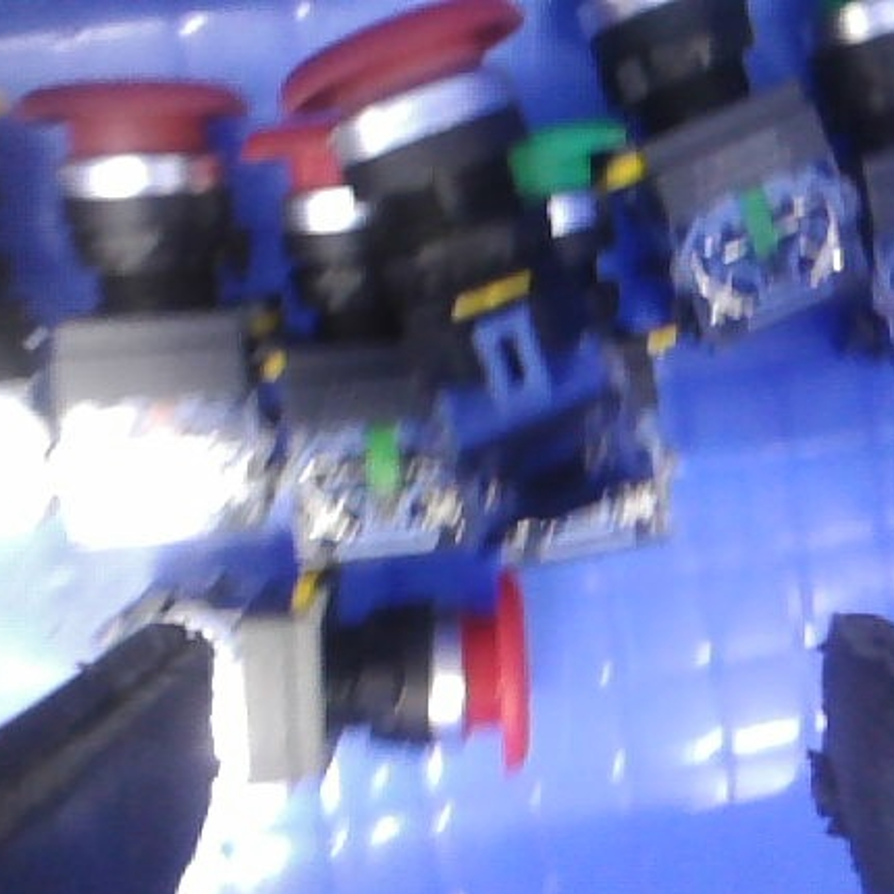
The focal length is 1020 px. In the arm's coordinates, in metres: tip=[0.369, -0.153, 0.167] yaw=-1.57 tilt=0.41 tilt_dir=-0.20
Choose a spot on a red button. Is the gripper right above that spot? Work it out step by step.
Red button: pixel (414, 674)
Spot straight below the gripper: (461, 655)
Offset right in the picture: about -0.008 m
Offset up in the picture: about -0.003 m
Picture right, in the arm's axes = (cos(yaw), sin(yaw)) = (cos(-1.57), sin(-1.57)) = (0.001, -1.000)
Picture up, in the arm's axes = (-sin(yaw), cos(yaw)) = (1.000, 0.001)
Move = offset right * picture right + offset up * picture up = -0.008 * (0.001, -1.000) + (-0.003) * (1.000, 0.001) = (-0.003, 0.008) m
Goal = tip + move = (0.369, -0.153) + (-0.003, 0.008) = (0.366, -0.145) m
Length of the move = sqrt((-0.003)^2 + 0.008^2) = 0.009 m
Lined up (within 0.02 m)? 0.009 < 0.02, so yes
